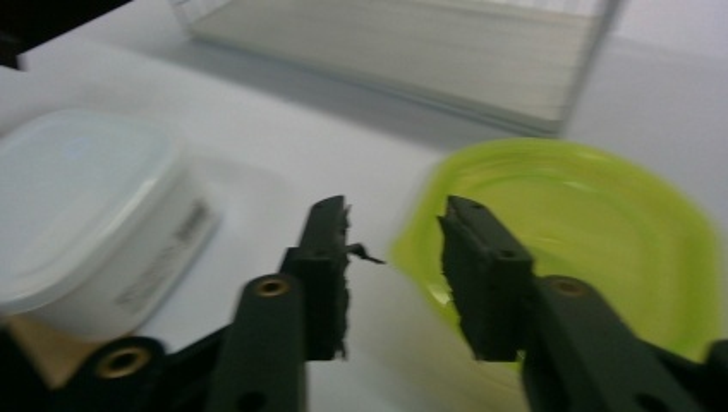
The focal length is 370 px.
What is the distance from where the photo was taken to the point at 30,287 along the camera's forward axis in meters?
0.15

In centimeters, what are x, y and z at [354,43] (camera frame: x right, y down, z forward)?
(-0.7, -14.7, 33.4)

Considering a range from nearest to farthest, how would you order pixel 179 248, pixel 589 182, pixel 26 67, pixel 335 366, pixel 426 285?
pixel 426 285, pixel 589 182, pixel 335 366, pixel 179 248, pixel 26 67

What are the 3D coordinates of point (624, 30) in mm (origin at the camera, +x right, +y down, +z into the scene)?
(226, -153, 320)

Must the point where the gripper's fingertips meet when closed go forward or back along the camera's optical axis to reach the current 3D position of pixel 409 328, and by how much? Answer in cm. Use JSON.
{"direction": "forward", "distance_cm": 7.2}

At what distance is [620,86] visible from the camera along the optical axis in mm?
275

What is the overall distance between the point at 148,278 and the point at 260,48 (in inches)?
9.94

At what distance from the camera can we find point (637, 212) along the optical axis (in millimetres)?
142

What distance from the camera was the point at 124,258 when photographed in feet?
0.57

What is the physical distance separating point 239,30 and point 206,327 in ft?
1.02

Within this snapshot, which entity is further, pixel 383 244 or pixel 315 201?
pixel 315 201

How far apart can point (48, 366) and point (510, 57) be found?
14.38 inches

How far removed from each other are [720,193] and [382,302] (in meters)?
0.20

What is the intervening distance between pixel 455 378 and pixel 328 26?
329mm

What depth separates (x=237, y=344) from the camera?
5.6 centimetres

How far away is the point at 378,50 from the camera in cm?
32.2

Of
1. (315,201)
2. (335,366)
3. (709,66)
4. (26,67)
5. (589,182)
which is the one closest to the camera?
(589,182)

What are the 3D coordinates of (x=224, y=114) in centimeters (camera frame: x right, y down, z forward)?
(-11.9, -8.0, 32.0)

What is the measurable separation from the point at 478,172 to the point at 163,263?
0.546ft

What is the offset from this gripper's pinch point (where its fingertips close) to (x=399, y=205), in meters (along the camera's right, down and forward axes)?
(0.014, -0.009, 0.121)

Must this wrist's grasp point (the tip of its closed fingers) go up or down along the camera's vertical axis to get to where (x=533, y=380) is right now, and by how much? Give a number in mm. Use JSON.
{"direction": "down", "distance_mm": 25}

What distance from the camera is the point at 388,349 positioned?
7.06 inches

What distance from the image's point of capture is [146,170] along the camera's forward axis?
0.18 metres

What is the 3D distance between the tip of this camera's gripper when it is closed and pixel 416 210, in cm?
4.1

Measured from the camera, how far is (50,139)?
0.21 metres

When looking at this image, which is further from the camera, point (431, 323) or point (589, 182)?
point (431, 323)

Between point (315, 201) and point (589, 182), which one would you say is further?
point (315, 201)
